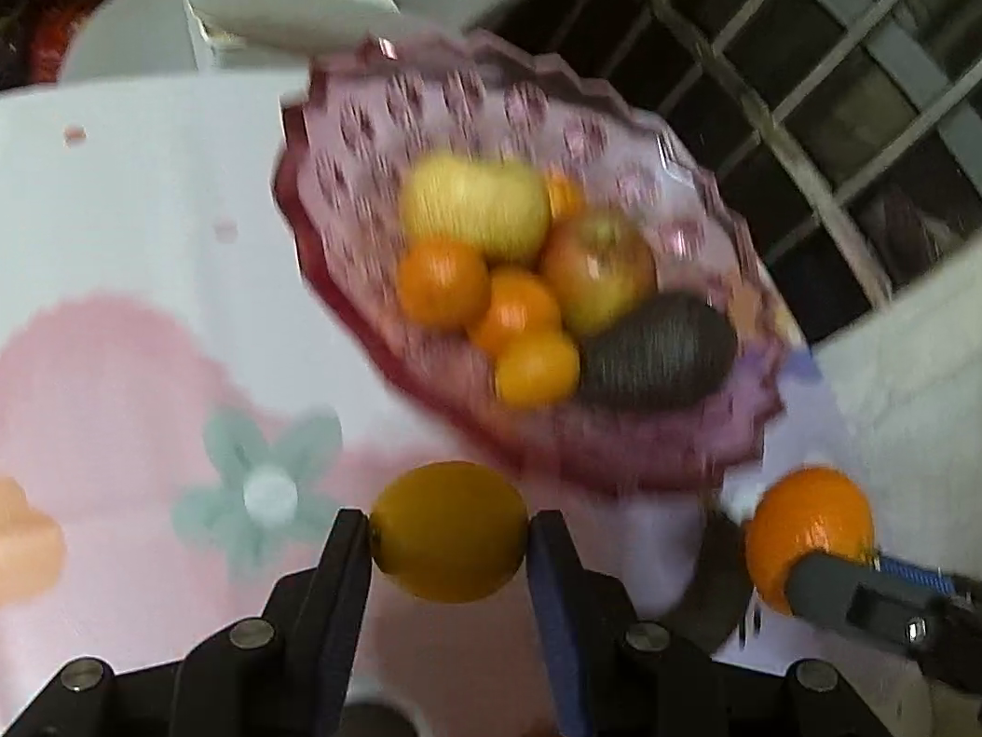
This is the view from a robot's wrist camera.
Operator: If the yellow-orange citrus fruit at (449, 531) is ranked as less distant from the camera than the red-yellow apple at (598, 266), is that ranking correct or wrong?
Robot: Correct
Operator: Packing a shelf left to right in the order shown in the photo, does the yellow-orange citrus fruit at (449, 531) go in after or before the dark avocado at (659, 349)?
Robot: Before
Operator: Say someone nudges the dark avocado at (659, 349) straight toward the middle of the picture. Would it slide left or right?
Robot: Left
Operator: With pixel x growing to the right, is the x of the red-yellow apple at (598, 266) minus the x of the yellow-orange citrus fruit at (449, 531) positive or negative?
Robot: Positive
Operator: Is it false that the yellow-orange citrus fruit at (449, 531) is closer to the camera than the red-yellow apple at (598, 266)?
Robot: No
